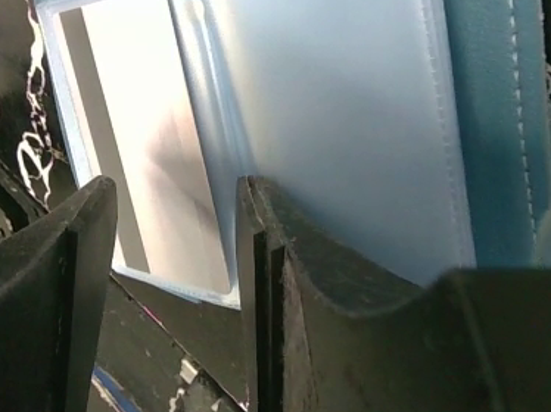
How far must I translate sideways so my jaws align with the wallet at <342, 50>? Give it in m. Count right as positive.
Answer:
+0.034
